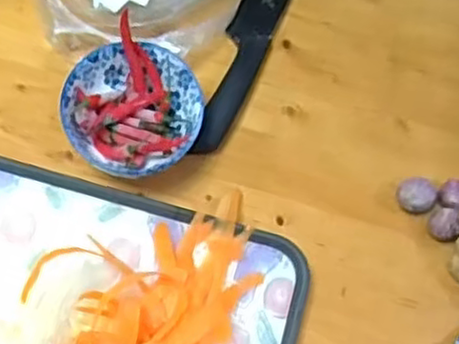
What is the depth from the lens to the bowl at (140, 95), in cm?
56.4
